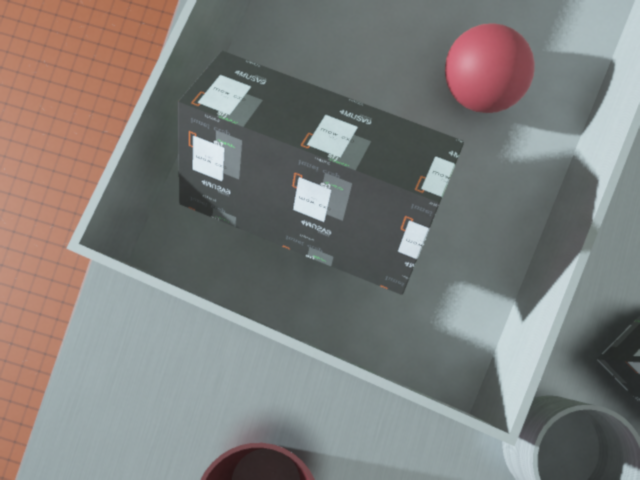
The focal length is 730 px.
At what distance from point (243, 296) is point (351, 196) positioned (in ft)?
0.56

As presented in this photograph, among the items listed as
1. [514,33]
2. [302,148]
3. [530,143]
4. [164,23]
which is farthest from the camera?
[164,23]

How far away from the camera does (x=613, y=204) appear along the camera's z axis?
1.913ft

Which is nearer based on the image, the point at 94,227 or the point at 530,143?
the point at 94,227

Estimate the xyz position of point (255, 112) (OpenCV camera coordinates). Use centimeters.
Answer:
(-3.8, -7.6, 43.6)

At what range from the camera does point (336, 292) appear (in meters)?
0.57

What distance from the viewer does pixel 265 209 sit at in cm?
47.3

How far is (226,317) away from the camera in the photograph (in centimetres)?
45.1

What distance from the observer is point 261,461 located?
21.74 inches

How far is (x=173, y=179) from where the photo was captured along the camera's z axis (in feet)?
1.91

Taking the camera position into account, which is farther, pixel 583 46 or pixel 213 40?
pixel 583 46

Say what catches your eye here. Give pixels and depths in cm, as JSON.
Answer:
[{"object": "box", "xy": [311, 169], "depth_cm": 43.1}]

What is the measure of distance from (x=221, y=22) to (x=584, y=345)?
1.219ft

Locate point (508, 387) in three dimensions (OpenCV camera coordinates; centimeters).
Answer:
(12.5, 9.8, 48.6)

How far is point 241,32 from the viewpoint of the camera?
598 mm

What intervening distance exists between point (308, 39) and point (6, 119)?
0.81 metres

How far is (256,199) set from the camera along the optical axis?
0.47 m

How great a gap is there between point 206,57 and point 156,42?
742 mm
